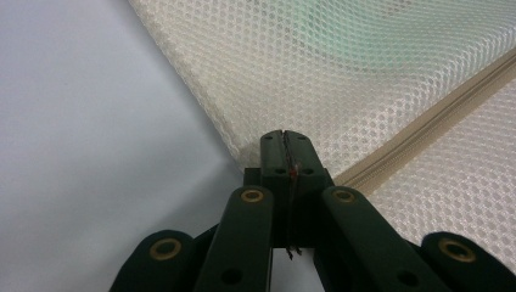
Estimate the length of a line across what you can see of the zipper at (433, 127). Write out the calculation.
True size ≈ 1.3 cm
Edges: (424, 113), (440, 136)
Size in pixels = √((440 - 424)² + (136 - 113)²) = 28 px
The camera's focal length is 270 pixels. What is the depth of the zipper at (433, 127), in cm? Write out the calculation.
Distance from the camera = focal length · true size / size in pixels = 270 · 1.3 / 28 = 12.5 cm
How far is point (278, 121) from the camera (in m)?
0.108
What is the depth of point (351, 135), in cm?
10.4
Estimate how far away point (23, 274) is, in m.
0.089
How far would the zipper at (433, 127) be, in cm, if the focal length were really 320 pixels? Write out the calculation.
Distance from the camera = focal length · true size / size in pixels = 320 · 1.3 / 28 = 14.9 cm
